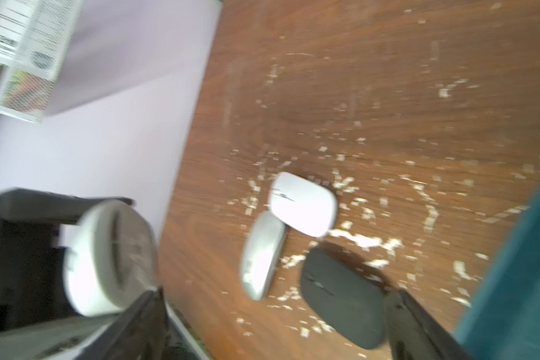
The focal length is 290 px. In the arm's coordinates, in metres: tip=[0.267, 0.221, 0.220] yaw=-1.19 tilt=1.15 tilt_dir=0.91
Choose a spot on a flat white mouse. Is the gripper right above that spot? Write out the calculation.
Flat white mouse: at (302, 204)
Going straight down, the gripper lands at: (476, 302)
Error right in the picture ≈ -0.150 m
Error up in the picture ≈ 0.093 m
Picture right, in the arm's axes = (cos(yaw), sin(yaw)) = (cos(-1.19), sin(-1.19)) = (0.372, -0.928)
Picture up, in the arm's axes = (-sin(yaw), cos(yaw)) = (0.928, 0.372)
Move = error right × picture right + error up × picture up = -0.150 × (0.372, -0.928) + 0.093 × (0.928, 0.372) = (0.031, 0.174) m
Target = tip + move = (0.267, 0.221) + (0.031, 0.174) = (0.298, 0.395) m
Length of the move = √(0.031² + 0.174²) = 0.177 m
Lined up (within 0.02 m)? 0.177 ≥ 0.02, so no
